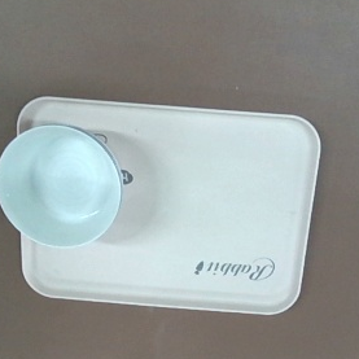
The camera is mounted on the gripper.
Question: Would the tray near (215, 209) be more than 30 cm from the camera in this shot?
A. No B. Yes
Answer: B.

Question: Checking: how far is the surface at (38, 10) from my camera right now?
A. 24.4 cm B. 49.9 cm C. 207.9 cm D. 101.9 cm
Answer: B.

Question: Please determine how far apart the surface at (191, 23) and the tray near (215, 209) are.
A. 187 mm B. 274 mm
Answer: A.

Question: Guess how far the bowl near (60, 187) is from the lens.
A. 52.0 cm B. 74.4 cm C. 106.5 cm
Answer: A.

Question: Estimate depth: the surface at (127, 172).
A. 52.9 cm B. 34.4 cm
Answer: A.

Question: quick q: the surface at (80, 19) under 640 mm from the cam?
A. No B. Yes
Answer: B.

